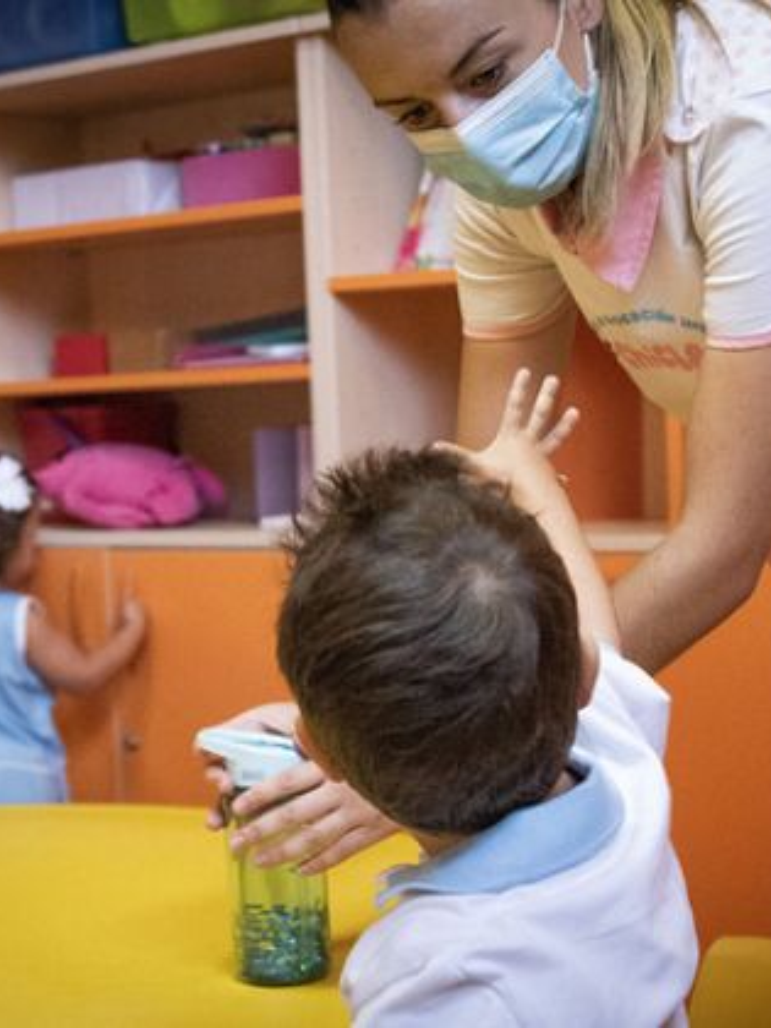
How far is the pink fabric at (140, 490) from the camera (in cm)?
324.6
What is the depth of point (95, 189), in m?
3.182
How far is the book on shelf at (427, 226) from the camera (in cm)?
282.8
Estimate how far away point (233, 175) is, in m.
3.047
